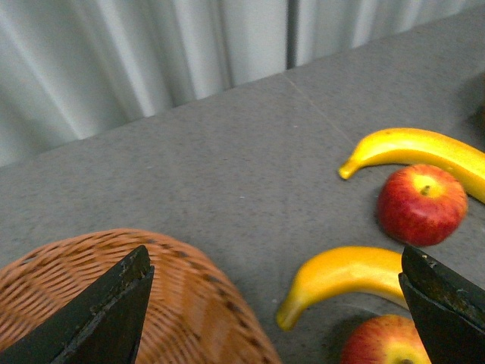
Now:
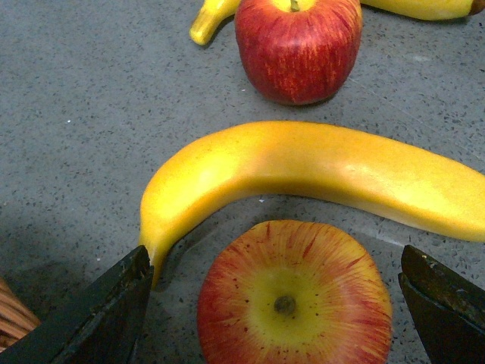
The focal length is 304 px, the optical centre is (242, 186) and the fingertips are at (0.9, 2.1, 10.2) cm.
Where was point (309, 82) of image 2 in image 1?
[424, 236]
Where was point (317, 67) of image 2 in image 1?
[433, 231]
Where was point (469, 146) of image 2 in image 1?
out of view
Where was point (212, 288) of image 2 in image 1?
[363, 341]
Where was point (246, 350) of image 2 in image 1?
out of view
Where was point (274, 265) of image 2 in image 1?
[403, 340]
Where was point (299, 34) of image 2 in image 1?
[429, 211]
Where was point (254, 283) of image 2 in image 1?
[390, 346]
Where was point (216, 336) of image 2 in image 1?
out of view
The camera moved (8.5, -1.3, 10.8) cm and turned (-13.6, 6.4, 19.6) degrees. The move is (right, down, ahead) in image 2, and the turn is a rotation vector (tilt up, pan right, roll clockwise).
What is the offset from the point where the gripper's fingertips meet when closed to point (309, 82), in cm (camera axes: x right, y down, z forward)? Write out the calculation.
In image 1: (424, 236)
Lens distortion: small
With the camera's turn undone = (424, 236) rotated by (13.6, -6.4, -19.6) degrees = (377, 108)
Parallax in x = 377 − 309 = 68 px
Pixels from centre = 377 − 242 = 135 px
Depth = (focal length × move right − pixels from centre × move ahead) / parallax = (304 × 8.5 − 135 × 10.8) / 68 = (2584 − 1458) / 68 = 1126 / 68 = 16.6 cm
Right of the camera = (x − centre x) × depth / focal length = (309 − 242) × 16.6 / 304 = 3.7 cm
Down from the camera = (y − centre y) × depth / focal length = (82 − 186) × 16.6 / 304 = -5.7 cm
From the fingertips = (right, down, depth) − fingertips = (3.7, -5.7, 16.6) − (0.9, 2.1, 10.2) = (2.8, -7.8, 6.4) cm
Would the fingertips close on that exact spot? no
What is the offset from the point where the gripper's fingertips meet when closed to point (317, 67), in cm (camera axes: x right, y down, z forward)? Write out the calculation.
In image 1: (433, 231)
Lens distortion: small
With the camera's turn undone = (433, 231) rotated by (13.6, -6.4, -19.6) degrees = (384, 101)
Parallax in x = 384 − 317 = 67 px
Pixels from centre = 384 − 242 = 142 px
Depth = (focal length × move right − pixels from centre × move ahead) / parallax = (304 × 8.5 − 142 × 10.8) / 67 = (2584 − 1533.6) / 67 = 1050.4 / 67 = 15.7 cm
Right of the camera = (x − centre x) × depth / focal length = (317 − 242) × 15.7 / 304 = 3.9 cm
Down from the camera = (y − centre y) × depth / focal length = (67 − 186) × 15.7 / 304 = -6.1 cm
From the fingertips = (right, down, depth) − fingertips = (3.9, -6.1, 15.7) − (0.9, 2.1, 10.2) = (3.0, -8.2, 5.5) cm
Would the fingertips close on that exact spot? no
